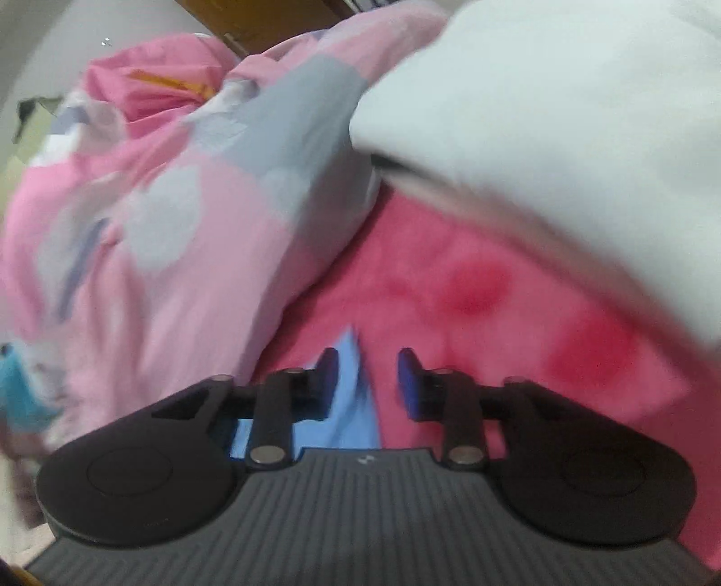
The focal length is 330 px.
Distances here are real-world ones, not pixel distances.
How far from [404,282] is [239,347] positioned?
15.6 centimetres

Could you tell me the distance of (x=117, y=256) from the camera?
30.6 cm

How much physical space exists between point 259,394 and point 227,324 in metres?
0.216

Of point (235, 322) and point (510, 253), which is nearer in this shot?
point (510, 253)

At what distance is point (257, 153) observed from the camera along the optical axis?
0.279 m

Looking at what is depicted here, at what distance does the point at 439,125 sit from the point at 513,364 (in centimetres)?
11.4

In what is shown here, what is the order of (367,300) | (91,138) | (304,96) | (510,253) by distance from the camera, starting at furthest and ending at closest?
1. (91,138)
2. (304,96)
3. (367,300)
4. (510,253)

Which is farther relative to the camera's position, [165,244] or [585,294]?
[165,244]

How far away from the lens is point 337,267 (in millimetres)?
285

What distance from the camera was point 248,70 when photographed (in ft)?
1.442

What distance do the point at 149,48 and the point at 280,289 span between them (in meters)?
0.559

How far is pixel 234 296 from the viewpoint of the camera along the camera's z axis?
0.272 metres

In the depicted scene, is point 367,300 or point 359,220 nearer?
point 367,300

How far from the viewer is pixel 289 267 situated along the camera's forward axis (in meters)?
0.283

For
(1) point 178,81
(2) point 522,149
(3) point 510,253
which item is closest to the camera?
(2) point 522,149

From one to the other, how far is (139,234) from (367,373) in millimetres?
275

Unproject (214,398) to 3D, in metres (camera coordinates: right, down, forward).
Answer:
(-0.038, 0.031, 0.074)

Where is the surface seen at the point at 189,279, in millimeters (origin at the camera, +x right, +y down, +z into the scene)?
(-164, 5, 283)

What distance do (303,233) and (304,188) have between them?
0.038 m

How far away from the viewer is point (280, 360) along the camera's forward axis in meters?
0.266

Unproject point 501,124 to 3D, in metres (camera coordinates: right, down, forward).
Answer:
(0.045, -0.049, 0.096)

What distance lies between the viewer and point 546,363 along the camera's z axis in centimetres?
13.5

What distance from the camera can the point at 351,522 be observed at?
1.58 inches
